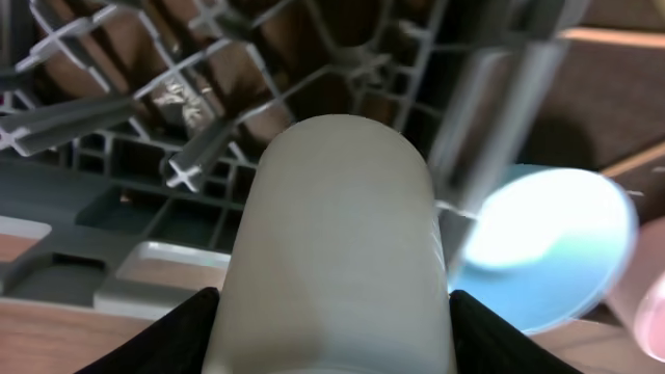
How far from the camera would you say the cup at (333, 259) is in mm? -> 74
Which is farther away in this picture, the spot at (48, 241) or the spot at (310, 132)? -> spot at (48, 241)
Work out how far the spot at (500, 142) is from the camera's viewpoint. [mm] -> 119
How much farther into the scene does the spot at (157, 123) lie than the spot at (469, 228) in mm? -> 63
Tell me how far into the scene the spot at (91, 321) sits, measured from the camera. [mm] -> 240
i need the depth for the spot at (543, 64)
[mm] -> 111
